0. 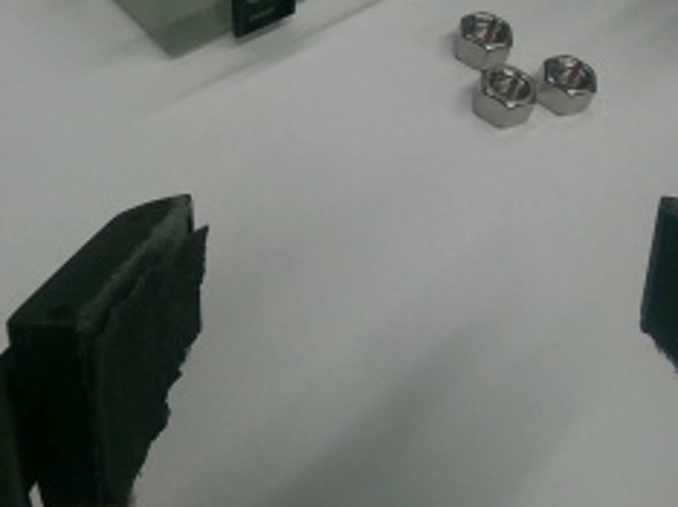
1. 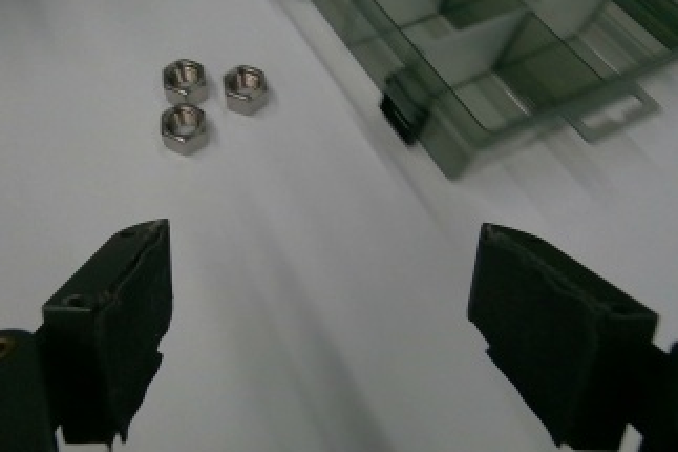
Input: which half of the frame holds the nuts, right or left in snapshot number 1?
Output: left
